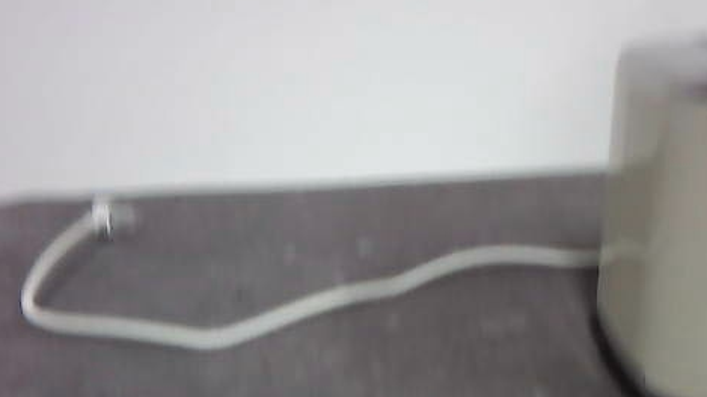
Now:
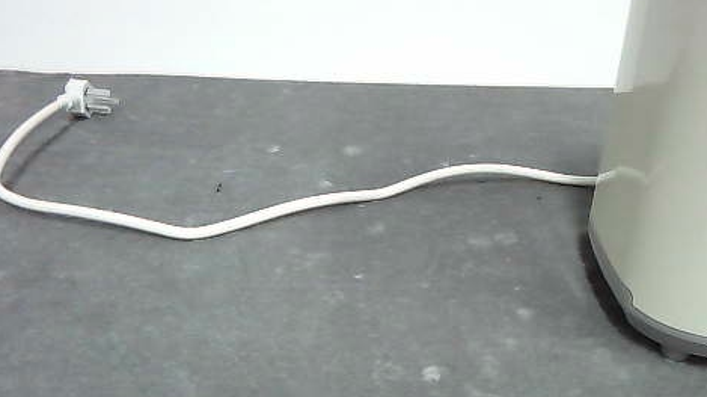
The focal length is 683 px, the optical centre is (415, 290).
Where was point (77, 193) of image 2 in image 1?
[106, 308]
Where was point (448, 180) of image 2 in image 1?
[459, 271]
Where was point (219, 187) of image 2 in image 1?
[239, 292]
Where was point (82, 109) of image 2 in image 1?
[107, 228]
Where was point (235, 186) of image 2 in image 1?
[254, 289]
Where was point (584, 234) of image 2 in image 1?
[594, 314]
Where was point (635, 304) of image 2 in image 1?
[647, 378]
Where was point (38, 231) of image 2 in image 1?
[69, 347]
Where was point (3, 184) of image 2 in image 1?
[37, 304]
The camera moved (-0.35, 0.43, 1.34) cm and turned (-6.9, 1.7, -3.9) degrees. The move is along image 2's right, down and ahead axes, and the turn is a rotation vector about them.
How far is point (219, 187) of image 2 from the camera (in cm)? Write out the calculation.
In image 1: (239, 292)
Lens distortion: small
With the camera's turn undone = (239, 292) rotated by (6.9, -1.7, 3.9) degrees = (219, 196)
Shift in y = 196 − 187 = 9 px, too small to triangulate
Estimated depth ≈ 49.5 cm
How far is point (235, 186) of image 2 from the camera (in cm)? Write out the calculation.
In image 1: (254, 289)
Lens distortion: small
With the camera's turn undone = (254, 289) rotated by (6.9, -1.7, 3.9) degrees = (234, 194)
Shift in y = 194 − 186 = 8 px, too small to triangulate
Estimated depth ≈ 49.8 cm
